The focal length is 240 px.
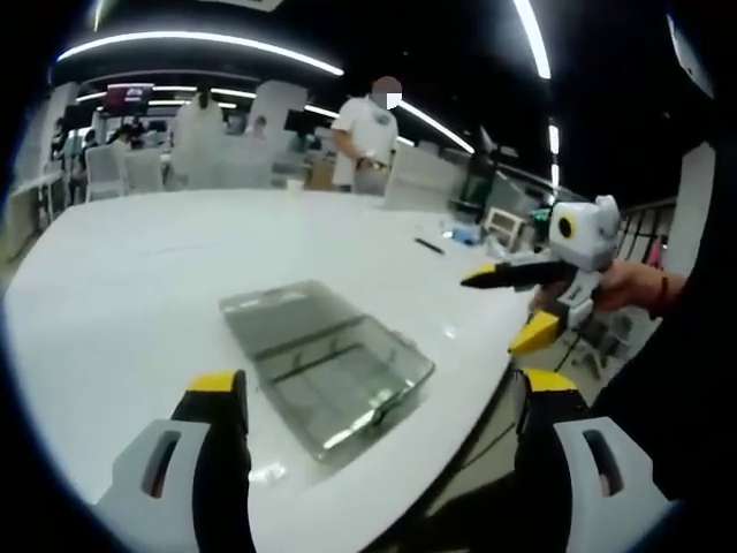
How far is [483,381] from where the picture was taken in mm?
308

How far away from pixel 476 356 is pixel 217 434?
38.2 centimetres

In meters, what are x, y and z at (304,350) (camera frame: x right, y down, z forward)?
(-0.083, 0.093, 0.257)

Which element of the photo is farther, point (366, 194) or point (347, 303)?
point (366, 194)

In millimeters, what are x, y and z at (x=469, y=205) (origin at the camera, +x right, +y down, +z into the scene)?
(747, -514, 1878)

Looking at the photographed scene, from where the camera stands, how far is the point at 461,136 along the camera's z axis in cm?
456.7

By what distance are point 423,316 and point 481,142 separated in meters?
1.98

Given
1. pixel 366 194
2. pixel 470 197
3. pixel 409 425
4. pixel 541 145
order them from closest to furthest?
pixel 409 425, pixel 366 194, pixel 470 197, pixel 541 145

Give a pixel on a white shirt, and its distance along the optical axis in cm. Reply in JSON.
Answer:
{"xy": [366, 138], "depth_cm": 150.4}

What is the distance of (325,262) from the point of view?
52.9cm

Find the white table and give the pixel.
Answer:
(138, 265)

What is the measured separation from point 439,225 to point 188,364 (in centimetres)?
124.9

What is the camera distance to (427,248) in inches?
32.41

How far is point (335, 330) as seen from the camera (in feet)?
0.95

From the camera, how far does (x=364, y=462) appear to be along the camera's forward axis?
0.17m

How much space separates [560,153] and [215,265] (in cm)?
579.7

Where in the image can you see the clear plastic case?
(325, 366)

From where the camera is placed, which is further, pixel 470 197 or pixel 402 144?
pixel 470 197

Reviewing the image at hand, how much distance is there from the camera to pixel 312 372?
0.26 metres

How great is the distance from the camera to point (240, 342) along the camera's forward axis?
8.87 inches
